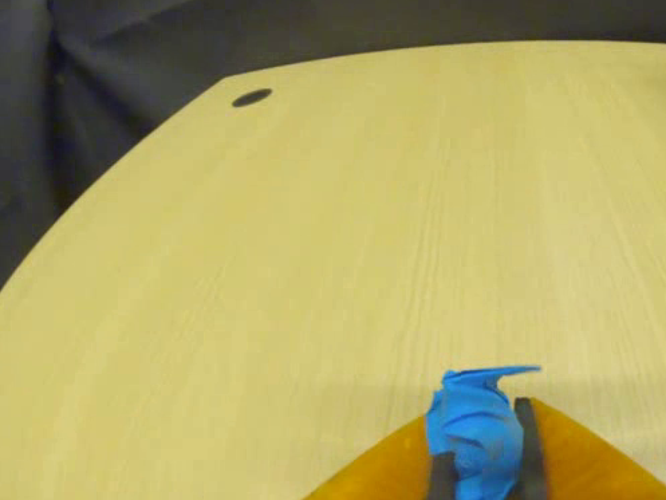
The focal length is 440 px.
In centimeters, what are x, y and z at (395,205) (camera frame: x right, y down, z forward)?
(3.9, -3.1, 26.4)

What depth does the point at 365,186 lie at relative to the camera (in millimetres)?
289

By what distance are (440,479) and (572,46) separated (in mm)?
589

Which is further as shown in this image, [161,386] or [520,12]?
[520,12]

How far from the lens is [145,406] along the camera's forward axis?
19.9 cm

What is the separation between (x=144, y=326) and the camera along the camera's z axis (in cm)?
24.5

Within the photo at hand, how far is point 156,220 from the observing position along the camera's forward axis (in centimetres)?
33.8

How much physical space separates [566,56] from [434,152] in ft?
0.958

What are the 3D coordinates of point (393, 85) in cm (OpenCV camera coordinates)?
(5.6, -20.3, 43.4)

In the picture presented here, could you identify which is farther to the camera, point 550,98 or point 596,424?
point 550,98

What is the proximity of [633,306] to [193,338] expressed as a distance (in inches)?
8.80

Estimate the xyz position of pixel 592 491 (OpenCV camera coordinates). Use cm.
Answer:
(5.4, 6.8, 7.3)

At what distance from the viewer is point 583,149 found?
256mm

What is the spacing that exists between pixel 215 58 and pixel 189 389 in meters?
0.658

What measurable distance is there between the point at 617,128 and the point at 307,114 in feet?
0.974

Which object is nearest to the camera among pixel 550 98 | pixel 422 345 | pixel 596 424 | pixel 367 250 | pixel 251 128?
pixel 596 424

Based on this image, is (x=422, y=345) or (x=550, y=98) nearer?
(x=422, y=345)

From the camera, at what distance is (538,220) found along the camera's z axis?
0.710 ft

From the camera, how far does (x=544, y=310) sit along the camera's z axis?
0.172 meters

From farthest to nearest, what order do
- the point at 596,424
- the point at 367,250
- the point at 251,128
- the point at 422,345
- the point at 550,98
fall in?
the point at 251,128 > the point at 550,98 > the point at 367,250 > the point at 422,345 > the point at 596,424

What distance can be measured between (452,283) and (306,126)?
0.262 meters

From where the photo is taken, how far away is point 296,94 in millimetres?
489

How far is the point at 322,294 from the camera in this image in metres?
0.224
